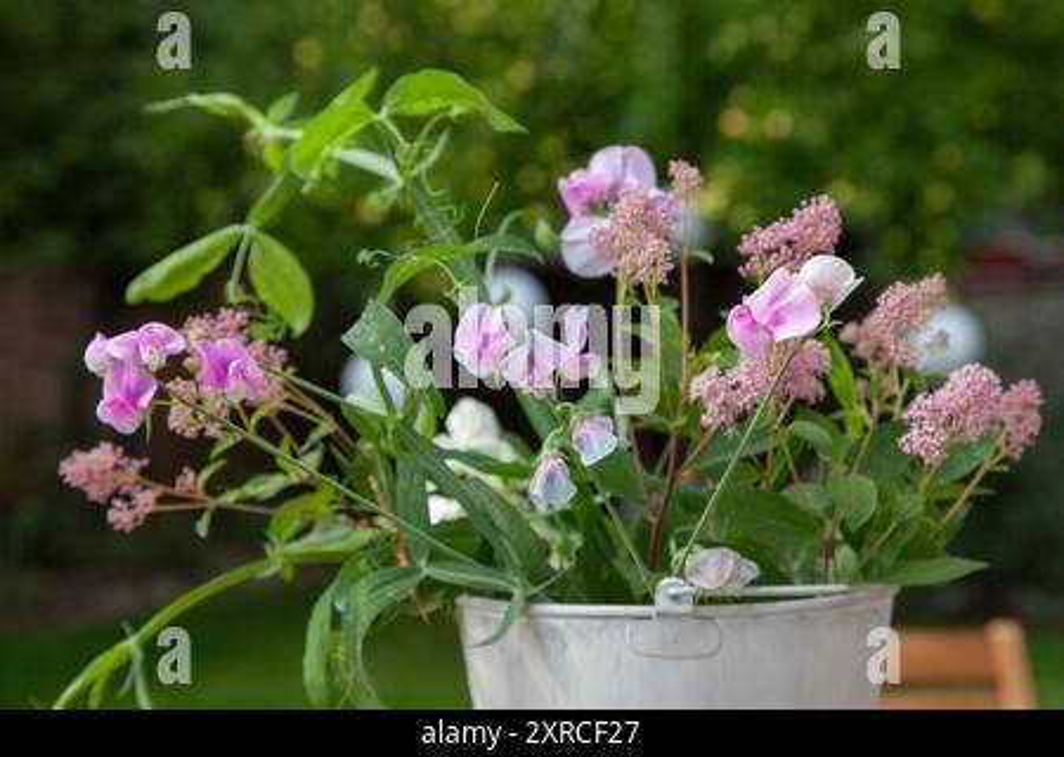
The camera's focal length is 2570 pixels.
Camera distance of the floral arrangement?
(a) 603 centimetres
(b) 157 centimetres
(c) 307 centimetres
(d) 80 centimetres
(b) 157 centimetres
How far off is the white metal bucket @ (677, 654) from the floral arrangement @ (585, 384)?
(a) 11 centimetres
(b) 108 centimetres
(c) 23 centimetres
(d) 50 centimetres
(c) 23 centimetres
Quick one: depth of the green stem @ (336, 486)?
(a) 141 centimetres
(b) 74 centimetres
(a) 141 centimetres
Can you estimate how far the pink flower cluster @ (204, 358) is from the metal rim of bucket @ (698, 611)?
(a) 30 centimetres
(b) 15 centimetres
(a) 30 centimetres
